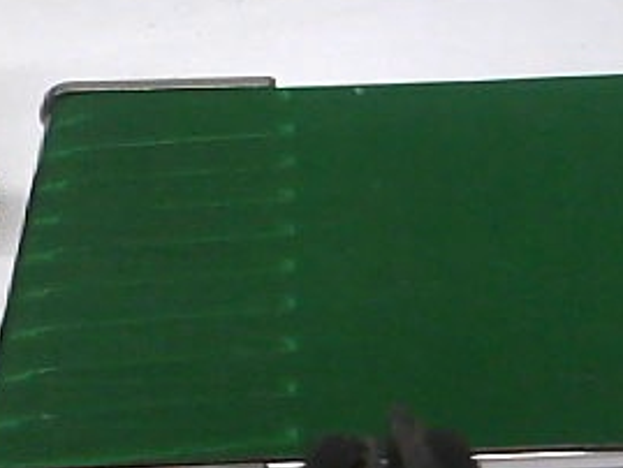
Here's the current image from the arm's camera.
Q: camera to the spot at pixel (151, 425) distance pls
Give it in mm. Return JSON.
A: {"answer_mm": 302}
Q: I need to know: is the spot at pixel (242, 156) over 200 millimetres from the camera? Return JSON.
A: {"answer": true}
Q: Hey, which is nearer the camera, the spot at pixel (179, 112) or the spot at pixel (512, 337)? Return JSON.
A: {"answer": "spot at pixel (512, 337)"}
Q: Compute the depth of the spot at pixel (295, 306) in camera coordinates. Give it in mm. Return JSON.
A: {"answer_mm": 328}
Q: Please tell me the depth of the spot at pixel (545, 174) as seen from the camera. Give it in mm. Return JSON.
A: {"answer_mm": 360}
